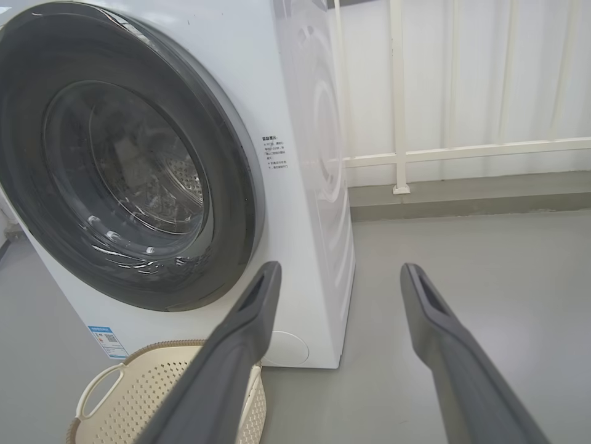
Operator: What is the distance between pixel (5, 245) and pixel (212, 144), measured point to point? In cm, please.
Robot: About 172.0 cm.
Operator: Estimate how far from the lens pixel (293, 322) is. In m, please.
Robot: About 0.559 m.
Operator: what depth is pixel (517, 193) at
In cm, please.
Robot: About 104.1 cm.
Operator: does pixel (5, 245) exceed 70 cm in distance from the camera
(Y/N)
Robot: Y.
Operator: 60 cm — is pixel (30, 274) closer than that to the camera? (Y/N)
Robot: N.
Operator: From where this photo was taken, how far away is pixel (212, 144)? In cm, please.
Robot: About 39.6 cm.
